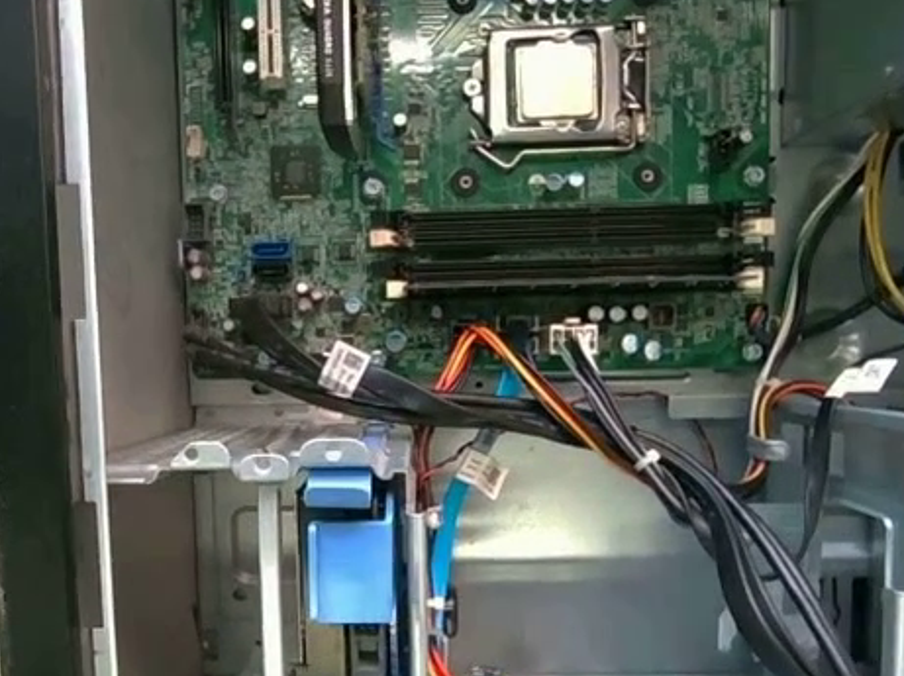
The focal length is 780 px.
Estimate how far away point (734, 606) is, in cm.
23.6
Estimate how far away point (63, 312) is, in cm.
18.2
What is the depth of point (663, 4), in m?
0.313
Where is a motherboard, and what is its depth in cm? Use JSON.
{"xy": [450, 132], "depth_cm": 32.1}
